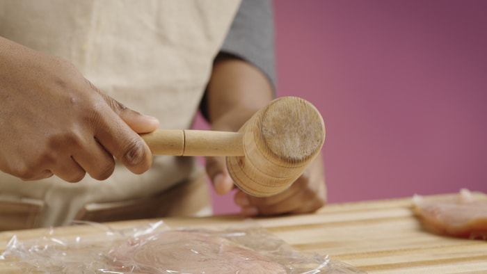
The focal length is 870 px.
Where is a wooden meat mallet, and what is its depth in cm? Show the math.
Pixel: (255, 145)
Edge pixels: (152, 152), (323, 140)
Span in pixels = √((323 − 152)² + (152 − 140)²) = 171 px
Actual span ≈ 13.3 cm
Depth = focal length × actual span / span in pixels = 870 × 13.3 / 171 = 67.7 cm
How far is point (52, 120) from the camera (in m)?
0.663
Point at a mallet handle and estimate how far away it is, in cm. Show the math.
Pixel: (194, 142)
Edge pixels: (142, 138), (242, 144)
Span in pixels = √((242 − 142)² + (144 − 138)²) = 100 px
Actual span ≈ 8.0 cm
Depth = focal length × actual span / span in pixels = 870 × 8.0 / 100 = 69.6 cm
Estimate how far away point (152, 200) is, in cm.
94.8
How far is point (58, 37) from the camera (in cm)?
85.6
